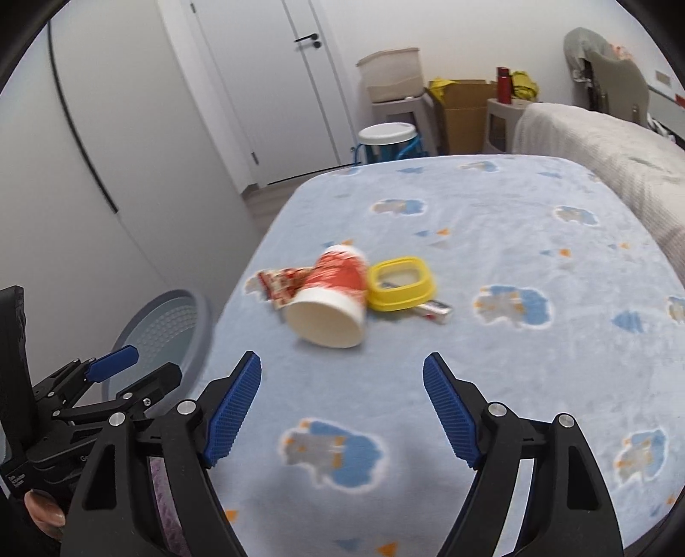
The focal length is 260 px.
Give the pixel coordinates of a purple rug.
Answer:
(169, 506)

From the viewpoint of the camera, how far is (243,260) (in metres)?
1.039

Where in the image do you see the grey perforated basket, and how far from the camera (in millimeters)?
(205, 309), 321 millimeters

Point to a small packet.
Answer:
(437, 310)

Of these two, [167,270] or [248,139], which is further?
[248,139]

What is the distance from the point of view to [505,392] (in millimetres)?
170

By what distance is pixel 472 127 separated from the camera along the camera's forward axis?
1.144 m

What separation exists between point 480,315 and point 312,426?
186 millimetres

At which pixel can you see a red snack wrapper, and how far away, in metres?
[282,283], 0.281 metres

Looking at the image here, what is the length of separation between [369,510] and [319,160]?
1.994 meters

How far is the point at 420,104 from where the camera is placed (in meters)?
1.136

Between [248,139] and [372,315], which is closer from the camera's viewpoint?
[372,315]

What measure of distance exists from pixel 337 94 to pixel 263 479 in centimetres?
187.3

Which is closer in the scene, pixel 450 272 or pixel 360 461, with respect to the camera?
pixel 360 461

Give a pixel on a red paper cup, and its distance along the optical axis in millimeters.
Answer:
[334, 300], 208 millimeters

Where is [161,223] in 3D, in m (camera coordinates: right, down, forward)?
(-0.536, -0.168, 0.636)

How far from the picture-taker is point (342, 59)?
1.243 meters

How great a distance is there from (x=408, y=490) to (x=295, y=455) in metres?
0.096

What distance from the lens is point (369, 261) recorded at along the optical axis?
0.326 metres

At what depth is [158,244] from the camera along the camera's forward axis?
628 millimetres

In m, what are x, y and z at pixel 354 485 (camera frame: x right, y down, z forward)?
(0.009, 0.155, 0.152)

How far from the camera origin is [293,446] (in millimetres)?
186

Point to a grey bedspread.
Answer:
(600, 141)
